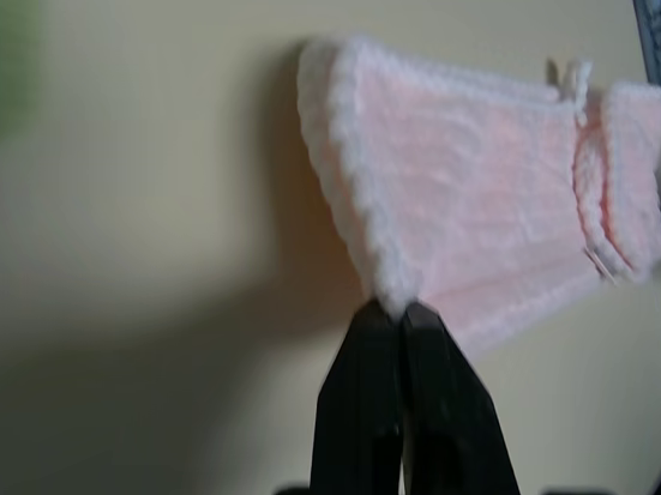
**How far would I have to move to get from the towel at pixel [491, 219] to the surface at [568, 440] in a straight line?**
16.6 cm

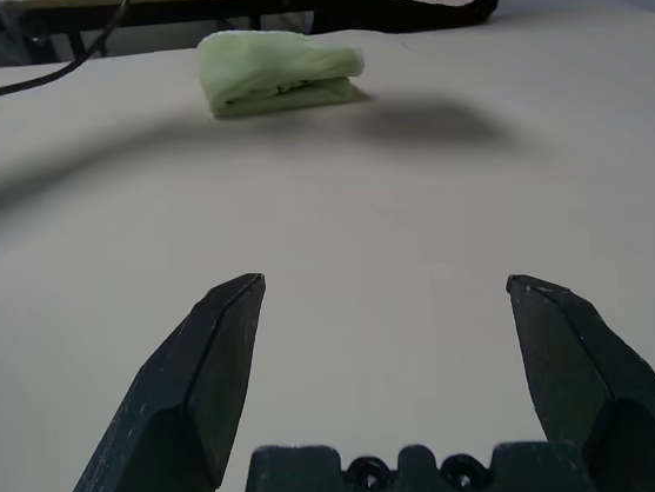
**How far would I have to move to get from the folded light green towel at pixel [280, 73] to the surface at [51, 359] in a straight line?**
37.4 cm

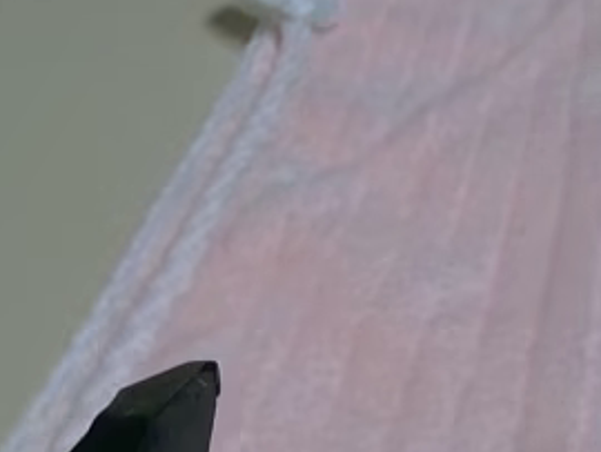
**How far would I have to move to get from the towel at pixel [450, 205] to the surface at [330, 435] in a straight line?**
7.4 cm

